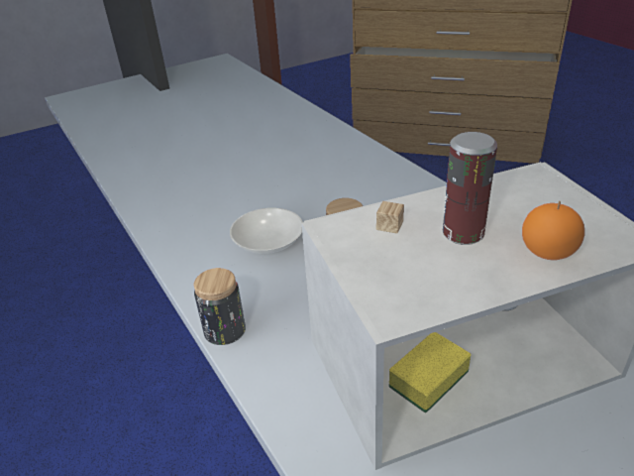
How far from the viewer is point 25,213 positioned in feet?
7.952

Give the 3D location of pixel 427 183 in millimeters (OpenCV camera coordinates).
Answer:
(249, -122, 1281)

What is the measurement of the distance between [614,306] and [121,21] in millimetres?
1787

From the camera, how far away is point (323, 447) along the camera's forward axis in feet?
2.478

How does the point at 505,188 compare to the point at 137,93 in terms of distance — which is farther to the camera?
the point at 137,93

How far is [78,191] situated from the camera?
2.548 metres

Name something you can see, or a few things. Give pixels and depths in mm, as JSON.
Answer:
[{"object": "cube", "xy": [389, 217], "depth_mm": 734}, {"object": "bowl", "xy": [266, 230], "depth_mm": 1162}]

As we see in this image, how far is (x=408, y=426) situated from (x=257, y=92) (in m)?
1.276

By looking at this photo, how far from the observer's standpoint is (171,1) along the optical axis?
315.2 cm

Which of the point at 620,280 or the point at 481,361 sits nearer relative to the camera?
the point at 620,280

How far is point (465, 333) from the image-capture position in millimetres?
894

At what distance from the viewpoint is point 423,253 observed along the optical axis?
0.709 metres

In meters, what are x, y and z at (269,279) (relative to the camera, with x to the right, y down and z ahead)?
(-0.086, 0.075, 1.043)

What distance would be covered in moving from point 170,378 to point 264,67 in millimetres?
1490

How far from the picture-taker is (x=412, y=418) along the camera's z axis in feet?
2.535

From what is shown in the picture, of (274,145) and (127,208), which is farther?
(274,145)

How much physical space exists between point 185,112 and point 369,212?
1.061m

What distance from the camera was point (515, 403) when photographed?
784 millimetres
